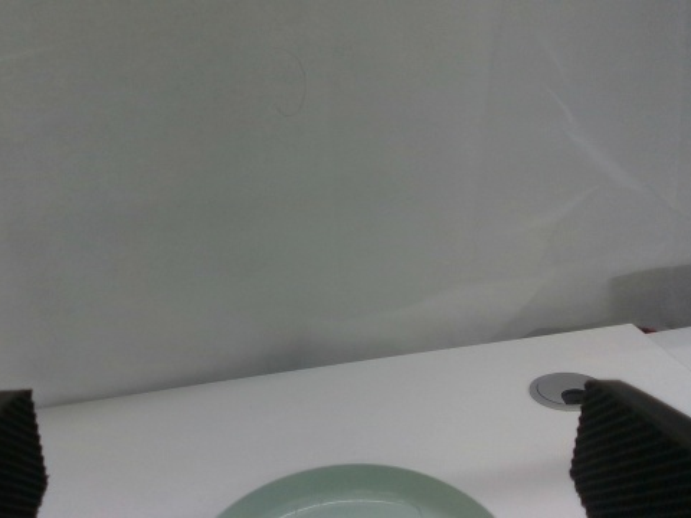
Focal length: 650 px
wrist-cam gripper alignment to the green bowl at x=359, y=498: 3.8 centimetres to the right, then 21.6 centimetres down
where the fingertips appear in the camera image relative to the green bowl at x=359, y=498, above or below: above
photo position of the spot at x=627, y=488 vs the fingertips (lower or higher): lower
